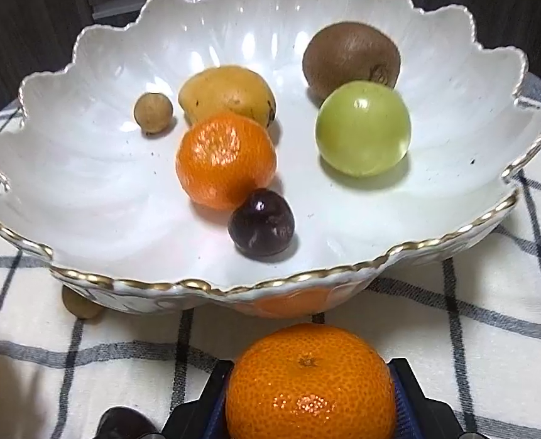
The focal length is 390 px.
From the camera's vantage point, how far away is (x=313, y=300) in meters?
0.102

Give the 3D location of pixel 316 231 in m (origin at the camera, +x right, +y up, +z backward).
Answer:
(0.021, -0.005, -0.179)

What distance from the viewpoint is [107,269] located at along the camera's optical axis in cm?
14.8

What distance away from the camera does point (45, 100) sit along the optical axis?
0.208 meters

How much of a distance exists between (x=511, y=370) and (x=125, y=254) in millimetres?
180

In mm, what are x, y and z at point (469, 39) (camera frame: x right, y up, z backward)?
(117, 115, -198)

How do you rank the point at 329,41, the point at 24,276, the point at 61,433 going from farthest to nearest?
the point at 329,41
the point at 24,276
the point at 61,433

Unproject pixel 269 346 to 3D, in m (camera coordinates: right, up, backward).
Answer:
(-0.001, -0.034, -0.101)

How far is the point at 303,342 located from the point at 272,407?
0.072ft

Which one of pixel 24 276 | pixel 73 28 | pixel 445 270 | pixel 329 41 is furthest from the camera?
pixel 73 28

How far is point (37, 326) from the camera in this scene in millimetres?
168

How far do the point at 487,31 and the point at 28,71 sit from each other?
3.593ft

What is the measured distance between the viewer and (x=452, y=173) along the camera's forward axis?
178 millimetres

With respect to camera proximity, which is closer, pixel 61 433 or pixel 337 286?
pixel 337 286

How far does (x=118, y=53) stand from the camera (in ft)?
0.825

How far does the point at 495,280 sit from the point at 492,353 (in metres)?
0.038

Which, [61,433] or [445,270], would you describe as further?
[445,270]

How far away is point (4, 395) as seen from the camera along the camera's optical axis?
143 millimetres

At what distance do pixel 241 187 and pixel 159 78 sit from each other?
15.0cm

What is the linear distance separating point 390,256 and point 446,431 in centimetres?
4.9

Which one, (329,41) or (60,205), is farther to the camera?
(329,41)

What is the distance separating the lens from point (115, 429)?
11.3 centimetres

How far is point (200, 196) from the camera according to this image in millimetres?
179
